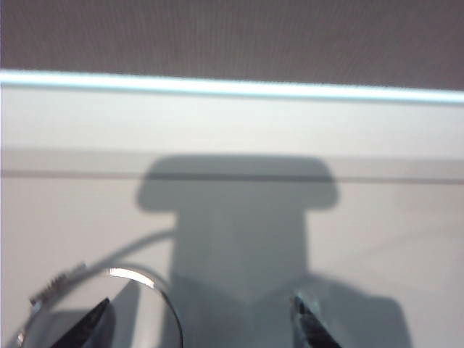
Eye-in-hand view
In a straight line, how far is the earring seen at (x=133, y=273) from the fingertips? Roughly is fine.
2 inches
